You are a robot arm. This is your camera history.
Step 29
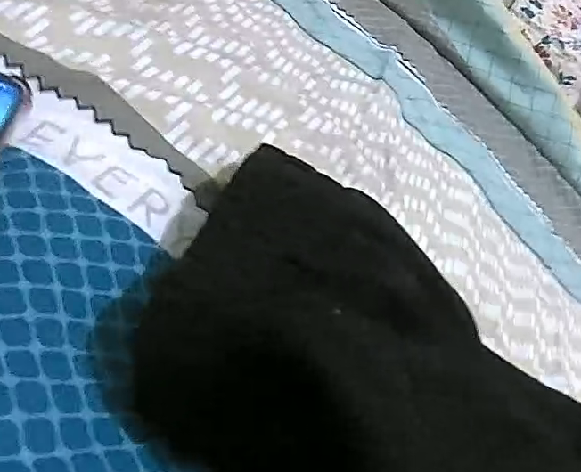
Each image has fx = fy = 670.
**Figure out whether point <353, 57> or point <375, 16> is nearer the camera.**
point <353, 57>

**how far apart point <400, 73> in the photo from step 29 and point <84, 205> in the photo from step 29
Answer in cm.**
about 38.3 cm

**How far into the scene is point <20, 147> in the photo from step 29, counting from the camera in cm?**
about 23.1 cm

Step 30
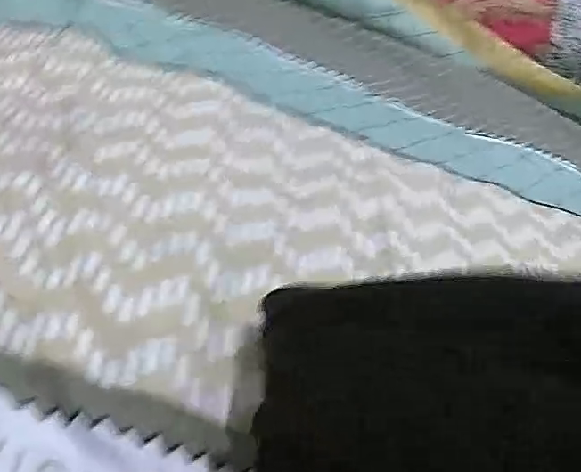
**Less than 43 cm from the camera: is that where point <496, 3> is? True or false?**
false

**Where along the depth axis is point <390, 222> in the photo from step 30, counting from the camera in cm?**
about 38.4 cm

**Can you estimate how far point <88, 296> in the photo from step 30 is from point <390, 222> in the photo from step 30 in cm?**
about 19.5 cm

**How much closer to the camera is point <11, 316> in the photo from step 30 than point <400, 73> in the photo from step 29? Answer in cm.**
32.6 cm

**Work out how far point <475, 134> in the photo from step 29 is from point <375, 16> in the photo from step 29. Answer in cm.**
about 14.4 cm

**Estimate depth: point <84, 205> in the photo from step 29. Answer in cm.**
about 22.8 cm

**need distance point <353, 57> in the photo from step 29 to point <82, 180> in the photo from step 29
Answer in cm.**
about 32.1 cm

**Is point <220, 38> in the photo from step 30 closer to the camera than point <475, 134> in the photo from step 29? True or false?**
true

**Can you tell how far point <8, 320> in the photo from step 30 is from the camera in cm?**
about 22.2 cm

